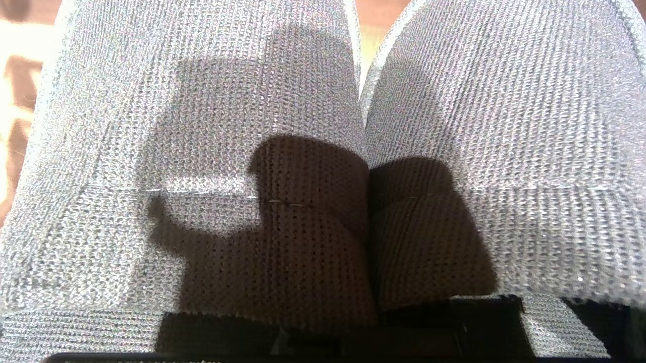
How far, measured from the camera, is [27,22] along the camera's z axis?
1.588 feet

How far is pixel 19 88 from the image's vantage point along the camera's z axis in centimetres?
49.6

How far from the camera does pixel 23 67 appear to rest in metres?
0.492
